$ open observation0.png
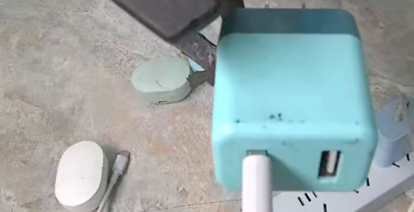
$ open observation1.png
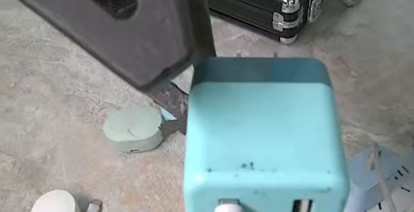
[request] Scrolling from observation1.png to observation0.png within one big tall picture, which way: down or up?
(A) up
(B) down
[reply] (B) down
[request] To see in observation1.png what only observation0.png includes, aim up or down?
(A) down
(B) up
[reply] (A) down
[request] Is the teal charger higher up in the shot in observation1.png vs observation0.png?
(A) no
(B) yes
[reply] (A) no
